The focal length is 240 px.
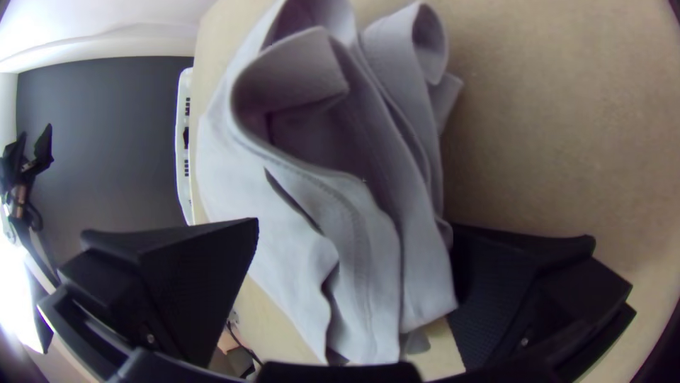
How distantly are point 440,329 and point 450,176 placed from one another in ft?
0.287

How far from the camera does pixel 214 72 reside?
1.108 feet

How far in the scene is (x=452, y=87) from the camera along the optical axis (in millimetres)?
89

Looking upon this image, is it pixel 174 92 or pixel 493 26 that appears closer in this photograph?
pixel 493 26

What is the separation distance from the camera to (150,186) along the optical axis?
4.019ft

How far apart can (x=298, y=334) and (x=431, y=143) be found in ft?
0.883

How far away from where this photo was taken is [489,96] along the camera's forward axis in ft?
0.269

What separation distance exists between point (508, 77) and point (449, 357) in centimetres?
15.1

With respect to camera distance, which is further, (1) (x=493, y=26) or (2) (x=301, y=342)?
(2) (x=301, y=342)

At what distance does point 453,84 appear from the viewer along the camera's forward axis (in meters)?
0.089

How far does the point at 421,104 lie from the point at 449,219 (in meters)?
0.058

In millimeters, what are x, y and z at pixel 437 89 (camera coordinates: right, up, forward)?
(38, 29, 89)

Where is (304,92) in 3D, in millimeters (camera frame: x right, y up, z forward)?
(-12, 23, 76)

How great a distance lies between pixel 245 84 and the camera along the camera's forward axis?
0.236 ft

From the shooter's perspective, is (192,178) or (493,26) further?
(192,178)

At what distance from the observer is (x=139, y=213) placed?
1.197m

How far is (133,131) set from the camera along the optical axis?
1075mm
